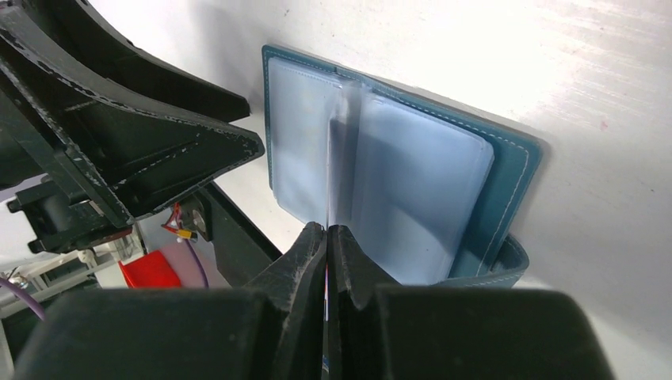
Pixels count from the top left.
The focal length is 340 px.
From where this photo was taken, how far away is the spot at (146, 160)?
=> The spot at (146, 160) sits about 0.176 m away.
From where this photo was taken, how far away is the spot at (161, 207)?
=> The spot at (161, 207) sits about 0.185 m away.
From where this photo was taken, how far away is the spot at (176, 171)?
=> The spot at (176, 171) sits about 0.185 m away.
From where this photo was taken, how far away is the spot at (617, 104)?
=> The spot at (617, 104) sits about 0.098 m away.
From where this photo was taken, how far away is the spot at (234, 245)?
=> The spot at (234, 245) sits about 0.381 m away.
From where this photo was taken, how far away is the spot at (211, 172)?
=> The spot at (211, 172) sits about 0.194 m away.
